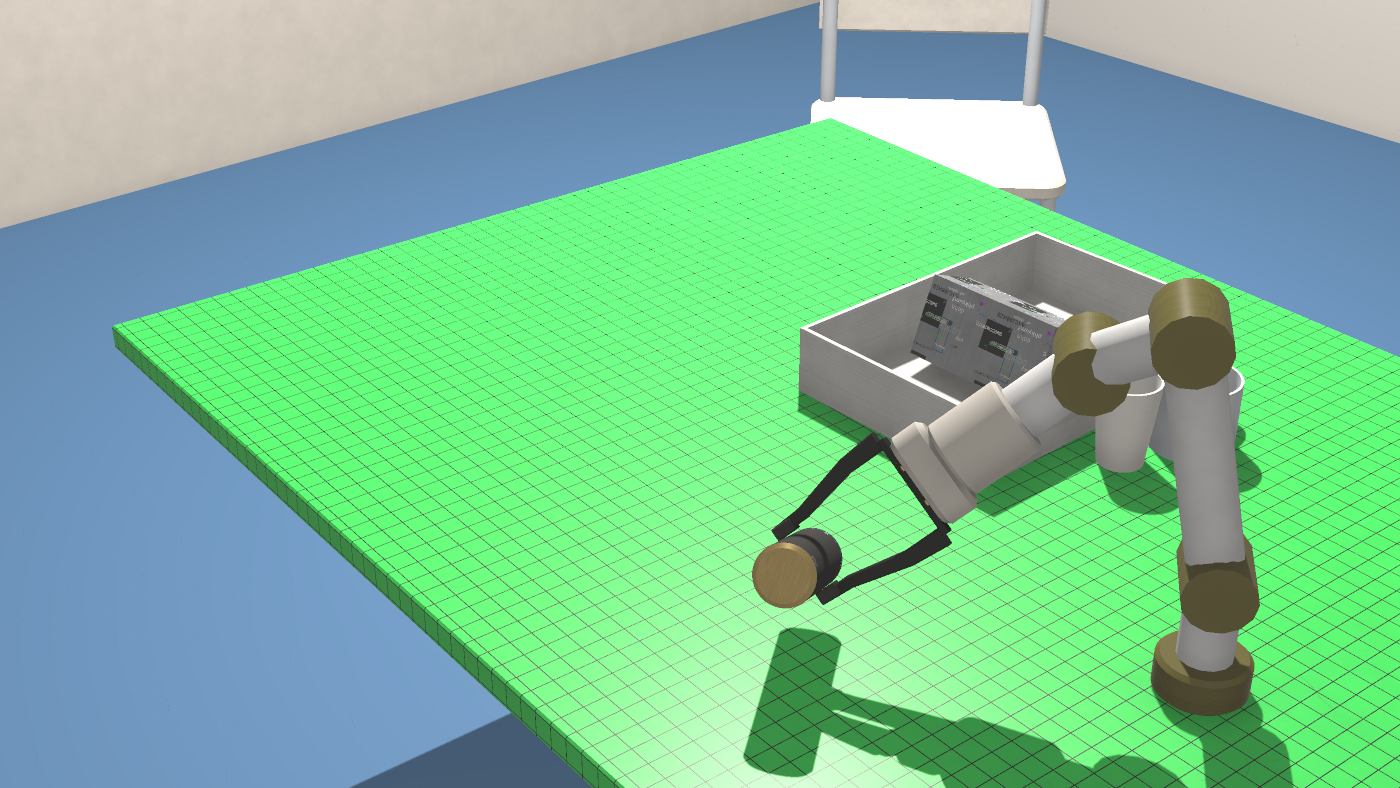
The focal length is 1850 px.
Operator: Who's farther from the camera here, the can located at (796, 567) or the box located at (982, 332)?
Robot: the box
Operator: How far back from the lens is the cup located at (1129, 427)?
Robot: 1.80 meters
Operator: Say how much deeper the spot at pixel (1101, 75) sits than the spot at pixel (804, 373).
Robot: 3.04 meters
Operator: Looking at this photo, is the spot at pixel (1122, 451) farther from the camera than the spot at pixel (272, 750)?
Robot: no
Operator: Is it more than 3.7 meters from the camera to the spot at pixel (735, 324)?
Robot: no
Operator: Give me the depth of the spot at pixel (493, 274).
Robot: 2.23 meters
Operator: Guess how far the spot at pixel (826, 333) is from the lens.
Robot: 1.96 meters
